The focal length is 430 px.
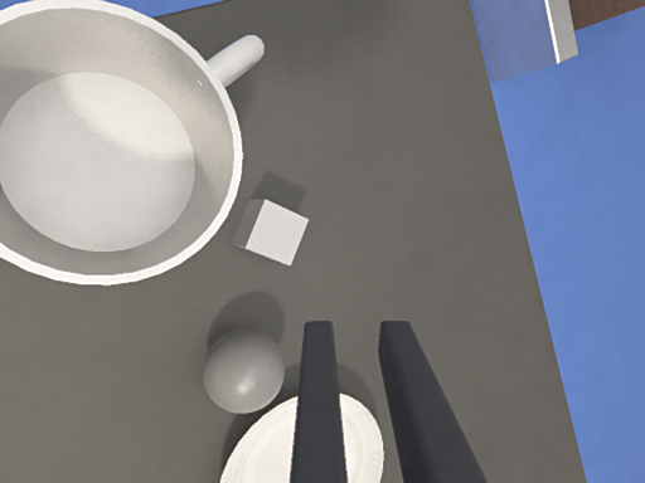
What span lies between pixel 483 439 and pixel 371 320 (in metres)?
0.16

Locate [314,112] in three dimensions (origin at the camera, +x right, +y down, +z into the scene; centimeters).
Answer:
(-0.5, -7.7, 25.7)

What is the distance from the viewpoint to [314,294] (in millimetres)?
268

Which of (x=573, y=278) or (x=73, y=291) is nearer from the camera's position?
(x=73, y=291)

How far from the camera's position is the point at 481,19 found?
3.736 feet

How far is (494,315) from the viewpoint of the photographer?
34.3 cm

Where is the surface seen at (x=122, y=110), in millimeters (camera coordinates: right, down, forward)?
(-96, -63, 207)

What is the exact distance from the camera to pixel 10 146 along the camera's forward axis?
0.19 metres

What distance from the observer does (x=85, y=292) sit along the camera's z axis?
21.0 centimetres

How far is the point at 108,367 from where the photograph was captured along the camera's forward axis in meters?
0.22

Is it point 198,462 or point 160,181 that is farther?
point 198,462

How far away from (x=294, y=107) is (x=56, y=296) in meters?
0.16

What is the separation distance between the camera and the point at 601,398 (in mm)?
1578

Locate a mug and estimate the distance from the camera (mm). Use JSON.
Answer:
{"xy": [112, 141], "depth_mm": 206}

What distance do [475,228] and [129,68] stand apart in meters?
0.25

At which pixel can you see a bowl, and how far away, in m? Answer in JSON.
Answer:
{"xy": [276, 438], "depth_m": 0.260}

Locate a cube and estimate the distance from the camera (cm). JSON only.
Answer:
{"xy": [270, 230], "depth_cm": 22.3}

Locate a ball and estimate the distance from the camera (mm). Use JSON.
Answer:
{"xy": [243, 371], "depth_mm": 208}

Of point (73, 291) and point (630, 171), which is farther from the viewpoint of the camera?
point (630, 171)

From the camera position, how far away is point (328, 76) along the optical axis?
25.9 centimetres

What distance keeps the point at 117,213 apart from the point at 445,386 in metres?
0.26
